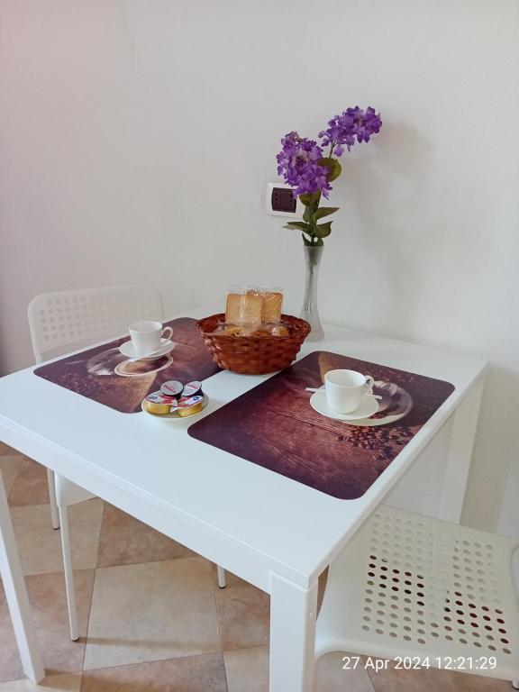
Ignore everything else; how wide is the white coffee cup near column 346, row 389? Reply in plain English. Around 0.08 m, I'd say.
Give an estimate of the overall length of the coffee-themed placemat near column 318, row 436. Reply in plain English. Around 0.47 m, longest side.
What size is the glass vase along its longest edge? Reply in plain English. It's about 0.22 m long.
